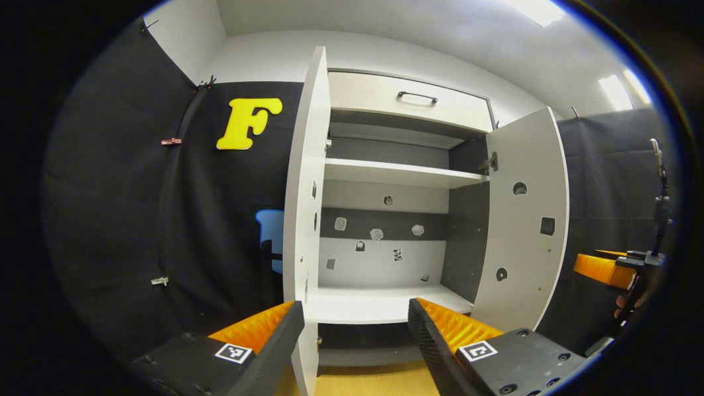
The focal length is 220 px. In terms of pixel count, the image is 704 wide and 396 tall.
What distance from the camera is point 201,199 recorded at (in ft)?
2.367

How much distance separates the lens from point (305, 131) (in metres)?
0.234

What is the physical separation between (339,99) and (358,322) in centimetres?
64.9

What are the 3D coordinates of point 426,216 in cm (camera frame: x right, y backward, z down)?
(28.5, -77.1, 7.9)

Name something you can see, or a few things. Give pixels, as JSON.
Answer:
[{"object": "double-door shoe cabinet", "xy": [388, 182]}]

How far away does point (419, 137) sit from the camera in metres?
0.670

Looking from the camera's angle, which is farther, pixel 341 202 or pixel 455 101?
pixel 341 202

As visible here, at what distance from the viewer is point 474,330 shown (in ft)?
0.246

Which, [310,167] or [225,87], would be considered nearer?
[310,167]

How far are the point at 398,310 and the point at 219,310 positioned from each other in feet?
2.513

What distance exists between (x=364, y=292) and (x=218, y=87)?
1.309 m

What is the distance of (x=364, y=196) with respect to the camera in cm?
76.0

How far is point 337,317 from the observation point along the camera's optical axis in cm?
46.8

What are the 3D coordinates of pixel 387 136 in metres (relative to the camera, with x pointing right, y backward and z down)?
(0.121, -0.693, -0.241)

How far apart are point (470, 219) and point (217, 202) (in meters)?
0.957

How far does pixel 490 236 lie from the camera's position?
0.467m

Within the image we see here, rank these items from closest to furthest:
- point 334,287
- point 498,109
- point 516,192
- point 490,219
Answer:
point 516,192, point 490,219, point 334,287, point 498,109

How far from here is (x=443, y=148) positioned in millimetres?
765
